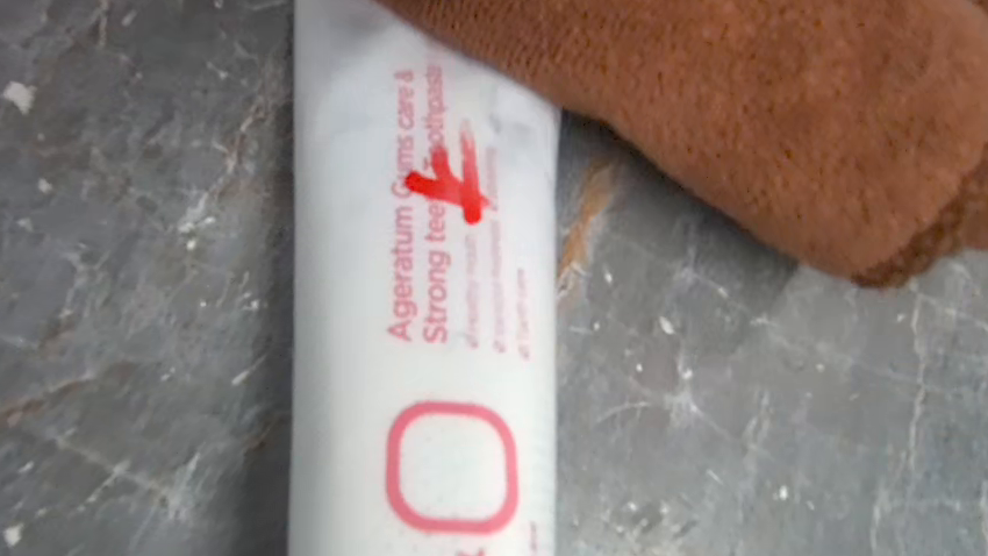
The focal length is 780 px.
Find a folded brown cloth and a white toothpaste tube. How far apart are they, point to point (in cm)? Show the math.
Folded brown cloth: pixel (680, 7), depth ≈ 11.0 cm
White toothpaste tube: pixel (419, 397), depth ≈ 9.1 cm
Difference in the image plane ≈ 6.1 cm
Depth difference = 11.0 - 9.1 = 1.9 cm
Total distance = √(difference in the image plane² + depth difference²) = √(6.1² + 1.9²) = 6.4 cm
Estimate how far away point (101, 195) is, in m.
0.113
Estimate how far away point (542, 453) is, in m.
0.096
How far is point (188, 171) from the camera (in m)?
0.117
